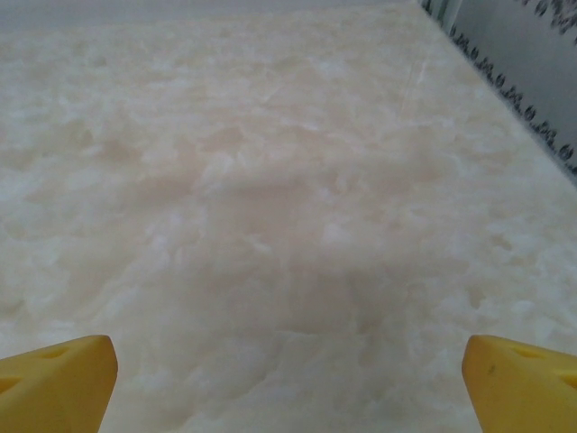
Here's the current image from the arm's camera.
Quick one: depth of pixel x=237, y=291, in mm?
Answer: 209 mm
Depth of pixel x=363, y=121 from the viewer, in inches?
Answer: 11.9 in
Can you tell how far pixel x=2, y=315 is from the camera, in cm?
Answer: 19.9 cm
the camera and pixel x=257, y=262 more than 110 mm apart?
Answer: yes
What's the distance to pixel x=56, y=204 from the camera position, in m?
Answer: 0.246 m
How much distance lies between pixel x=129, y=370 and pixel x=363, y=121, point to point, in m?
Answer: 0.250 m
